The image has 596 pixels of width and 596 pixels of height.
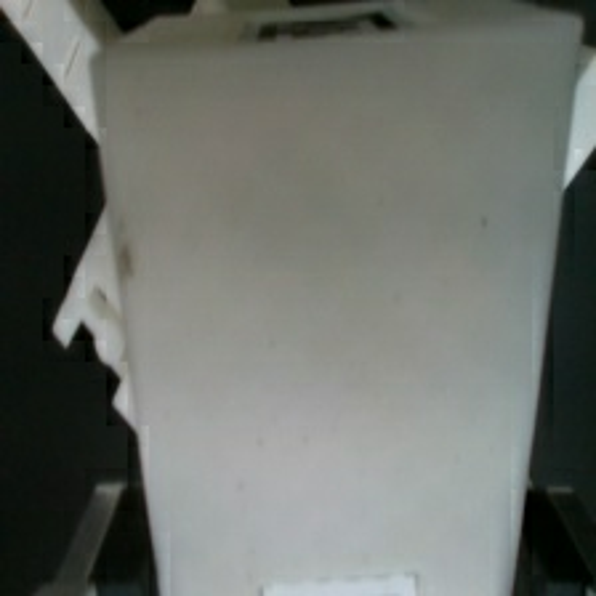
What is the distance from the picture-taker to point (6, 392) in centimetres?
23.5

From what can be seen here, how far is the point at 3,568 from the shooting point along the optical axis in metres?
0.262

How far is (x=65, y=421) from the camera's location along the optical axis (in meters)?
0.239

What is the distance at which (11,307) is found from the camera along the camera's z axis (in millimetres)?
223

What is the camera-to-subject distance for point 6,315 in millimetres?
224

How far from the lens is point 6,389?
0.234 m
